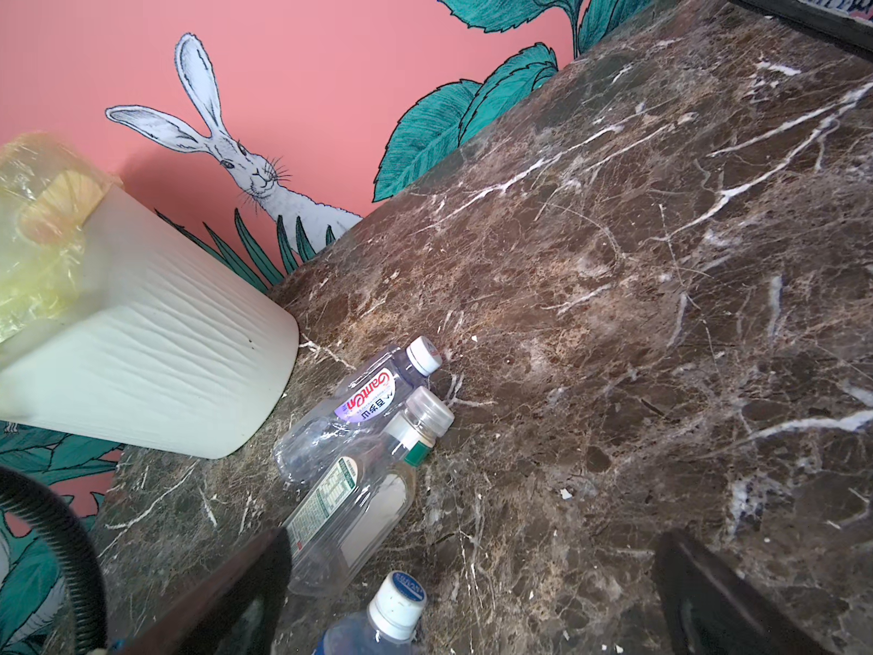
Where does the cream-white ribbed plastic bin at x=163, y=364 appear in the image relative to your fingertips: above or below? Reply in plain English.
The cream-white ribbed plastic bin at x=163, y=364 appears above the fingertips in the image.

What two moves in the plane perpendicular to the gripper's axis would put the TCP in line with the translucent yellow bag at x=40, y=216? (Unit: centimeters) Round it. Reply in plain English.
To line the gripper up with the translucent yellow bag at x=40, y=216 in its own frame, it should move 35 cm left and 4 cm up.

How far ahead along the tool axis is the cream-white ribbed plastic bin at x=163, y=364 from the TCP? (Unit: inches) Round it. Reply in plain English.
In the pointing direction, the distance still to close between the jaws and the cream-white ribbed plastic bin at x=163, y=364 is 11 in.

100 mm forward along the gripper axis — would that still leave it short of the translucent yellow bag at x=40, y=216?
Yep.

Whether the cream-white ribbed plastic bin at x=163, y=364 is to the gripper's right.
Nope.

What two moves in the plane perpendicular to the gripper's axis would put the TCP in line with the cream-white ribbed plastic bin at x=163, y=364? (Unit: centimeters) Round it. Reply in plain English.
Aligning the claw with the cream-white ribbed plastic bin at x=163, y=364 in the gripper's own frame takes 31 cm left and 11 cm down.

